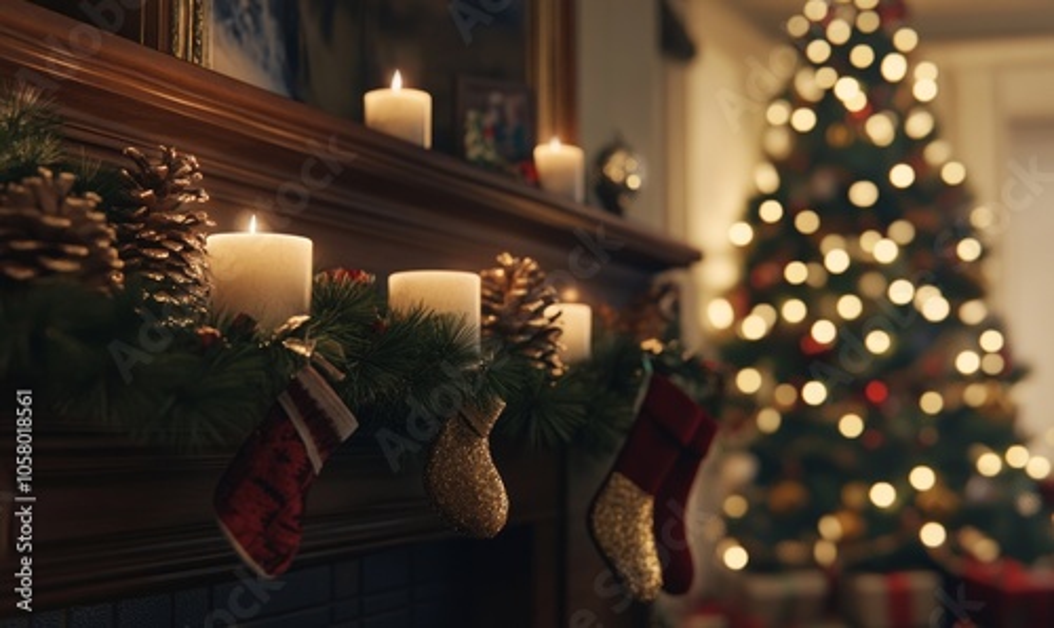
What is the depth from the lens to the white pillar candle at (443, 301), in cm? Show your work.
Opposite edges: (388, 303), (481, 303)
Actual size across the view ≈ 11.1 cm
Size in pixels = 481 - 388 = 93 px
Focal length ≈ 1210 px
Distance from the camera = focal length · actual size / size in pixels = 1210 · 11.1 / 93 = 144.4 cm
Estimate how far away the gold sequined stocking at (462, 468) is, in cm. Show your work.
Opposite edges: (467, 405), (473, 537)
Actual size across the view ≈ 14.7 cm
Size in pixels = √((473 - 467)² + (537 - 405)²) = 132 px
Distance from the camera = focal length · actual size / size in pixels = 1210 · 14.7 / 132 = 134.8 cm
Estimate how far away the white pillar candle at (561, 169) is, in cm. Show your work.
Opposite edges: (557, 136), (557, 195)
Actual size across the view ≈ 10.6 cm
Size in pixels = 195 - 136 = 59 px
Distance from the camera = focal length · actual size / size in pixels = 1210 · 10.6 / 59 = 217.4 cm
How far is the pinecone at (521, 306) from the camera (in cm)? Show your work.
Opposite edges: (527, 256), (530, 367)
Actual size across the view ≈ 15.0 cm
Size in pixels = √((530 - 527)² + (367 - 256)²) = 111 px
Distance from the camera = focal length · actual size / size in pixels = 1210 · 15.0 / 111 = 163.5 cm
